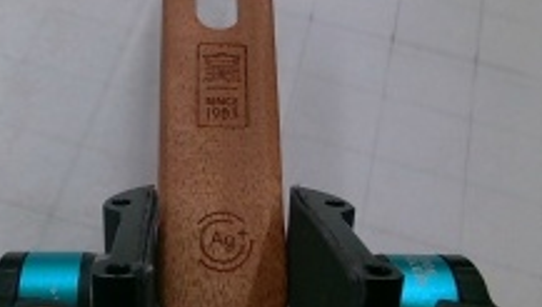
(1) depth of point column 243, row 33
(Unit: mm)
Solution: 111 mm.
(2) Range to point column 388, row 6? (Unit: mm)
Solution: 173 mm.
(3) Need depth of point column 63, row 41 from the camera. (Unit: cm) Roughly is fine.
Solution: 15 cm.
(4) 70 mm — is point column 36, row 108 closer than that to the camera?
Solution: No.
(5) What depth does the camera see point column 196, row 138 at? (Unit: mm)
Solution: 99 mm.
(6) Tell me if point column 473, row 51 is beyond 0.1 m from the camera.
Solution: Yes.
